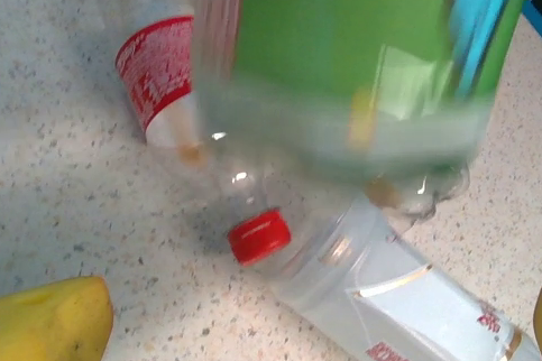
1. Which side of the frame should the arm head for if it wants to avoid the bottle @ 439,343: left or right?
Left.
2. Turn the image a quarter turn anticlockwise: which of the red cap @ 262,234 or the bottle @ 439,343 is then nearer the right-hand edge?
The bottle.
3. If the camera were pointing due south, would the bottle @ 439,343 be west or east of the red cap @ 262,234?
West.
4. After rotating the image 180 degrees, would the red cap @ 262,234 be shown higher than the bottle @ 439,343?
No.
